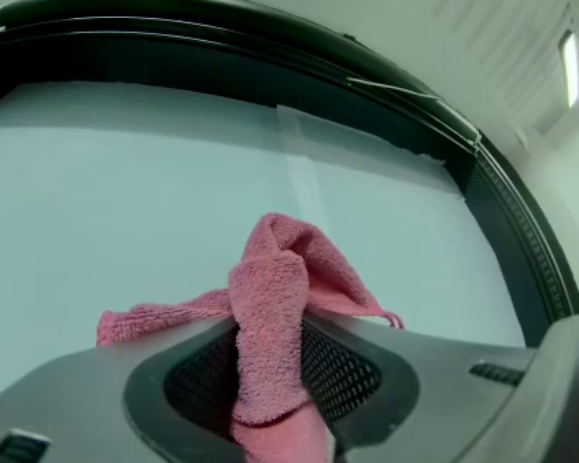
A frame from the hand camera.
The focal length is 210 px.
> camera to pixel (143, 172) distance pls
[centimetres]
12.9 centimetres
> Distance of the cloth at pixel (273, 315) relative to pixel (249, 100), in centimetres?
24.8 centimetres
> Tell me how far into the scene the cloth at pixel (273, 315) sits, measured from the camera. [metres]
0.098 metres
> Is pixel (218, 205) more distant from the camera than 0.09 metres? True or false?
true
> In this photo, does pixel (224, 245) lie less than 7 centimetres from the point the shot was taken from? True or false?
false
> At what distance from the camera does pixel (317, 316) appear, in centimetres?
9.9 centimetres
